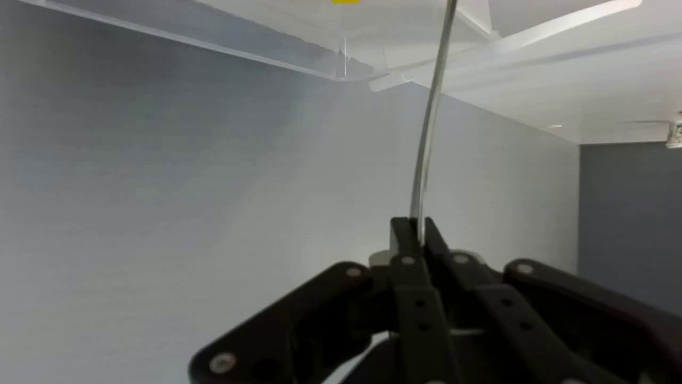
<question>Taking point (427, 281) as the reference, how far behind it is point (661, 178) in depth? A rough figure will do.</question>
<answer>Close to 2.2 m.</answer>
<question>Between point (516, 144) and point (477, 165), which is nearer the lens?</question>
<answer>Point (477, 165) is closer.</answer>
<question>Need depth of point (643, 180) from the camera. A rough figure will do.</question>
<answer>The camera is 2.4 m from point (643, 180).</answer>
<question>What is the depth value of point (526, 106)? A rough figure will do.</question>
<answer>Roughly 1.2 m from the viewpoint.</answer>
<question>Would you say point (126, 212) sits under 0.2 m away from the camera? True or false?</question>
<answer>false</answer>
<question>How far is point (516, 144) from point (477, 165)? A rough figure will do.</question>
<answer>0.4 m</answer>
